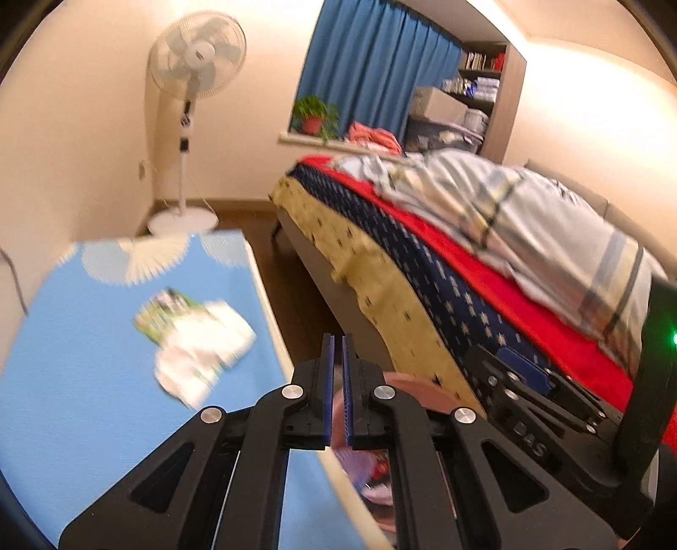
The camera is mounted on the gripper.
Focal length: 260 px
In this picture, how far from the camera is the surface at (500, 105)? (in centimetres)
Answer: about 175.5 cm
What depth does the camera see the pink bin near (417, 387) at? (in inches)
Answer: about 15.1 in
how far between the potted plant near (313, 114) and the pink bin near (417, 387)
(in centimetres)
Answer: about 171.9 cm
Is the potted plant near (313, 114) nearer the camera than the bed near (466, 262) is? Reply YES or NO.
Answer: NO
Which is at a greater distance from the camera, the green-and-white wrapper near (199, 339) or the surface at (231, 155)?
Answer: the surface at (231, 155)
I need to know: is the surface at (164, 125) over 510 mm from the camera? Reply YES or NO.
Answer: YES
